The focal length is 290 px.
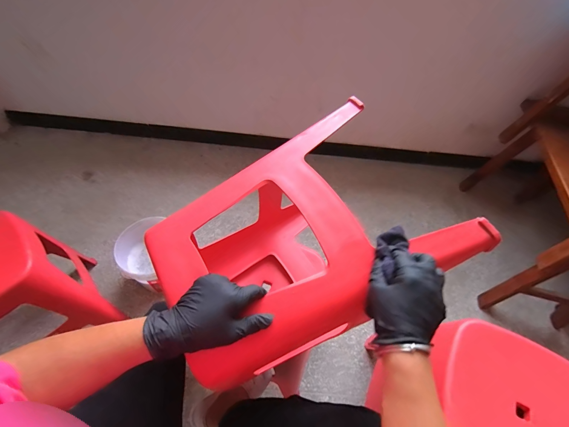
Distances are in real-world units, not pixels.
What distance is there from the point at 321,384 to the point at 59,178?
59.72 inches

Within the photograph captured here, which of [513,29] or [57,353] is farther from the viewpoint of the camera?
[513,29]

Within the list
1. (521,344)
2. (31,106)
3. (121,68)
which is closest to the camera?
(521,344)

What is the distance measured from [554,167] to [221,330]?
1.375 m

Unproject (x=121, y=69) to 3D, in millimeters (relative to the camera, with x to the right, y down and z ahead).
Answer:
(-721, -636, 1263)

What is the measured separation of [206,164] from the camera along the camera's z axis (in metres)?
1.592

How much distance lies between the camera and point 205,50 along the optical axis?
4.369ft

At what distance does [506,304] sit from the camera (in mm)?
1205

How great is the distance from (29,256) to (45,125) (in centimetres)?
121.6

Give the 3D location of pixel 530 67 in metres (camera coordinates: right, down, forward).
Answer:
(1.062, -0.629, 1.231)

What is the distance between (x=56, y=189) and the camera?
4.514 feet

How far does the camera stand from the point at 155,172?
1.500 m

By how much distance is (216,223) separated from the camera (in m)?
1.341

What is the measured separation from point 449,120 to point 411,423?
1.569 metres

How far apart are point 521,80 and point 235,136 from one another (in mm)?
1418

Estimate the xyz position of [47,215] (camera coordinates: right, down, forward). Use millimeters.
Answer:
(-1080, 10, 1300)

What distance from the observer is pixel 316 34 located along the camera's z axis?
1333 millimetres

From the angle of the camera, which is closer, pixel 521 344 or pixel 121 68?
pixel 521 344

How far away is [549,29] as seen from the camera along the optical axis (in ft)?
3.691

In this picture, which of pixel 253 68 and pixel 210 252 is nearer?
pixel 210 252

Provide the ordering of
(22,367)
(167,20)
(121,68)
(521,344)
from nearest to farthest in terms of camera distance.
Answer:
1. (22,367)
2. (521,344)
3. (167,20)
4. (121,68)

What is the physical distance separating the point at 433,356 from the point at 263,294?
449 millimetres

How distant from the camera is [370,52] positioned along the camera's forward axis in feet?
4.523
